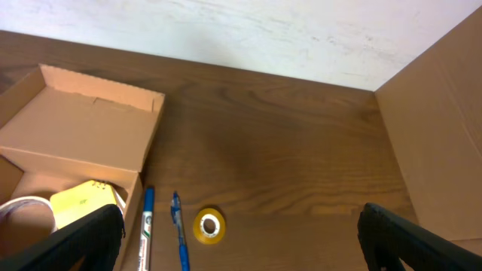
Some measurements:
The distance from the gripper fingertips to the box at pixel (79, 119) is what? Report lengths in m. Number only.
0.378
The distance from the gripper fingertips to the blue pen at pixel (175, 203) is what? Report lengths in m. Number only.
0.362
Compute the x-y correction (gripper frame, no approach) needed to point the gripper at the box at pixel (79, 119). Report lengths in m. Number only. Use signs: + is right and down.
(-0.248, 0.063)
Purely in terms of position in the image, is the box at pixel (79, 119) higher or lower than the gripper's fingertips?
higher
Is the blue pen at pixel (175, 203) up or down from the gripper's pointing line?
down
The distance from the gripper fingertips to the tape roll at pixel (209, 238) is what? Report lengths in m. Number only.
0.347
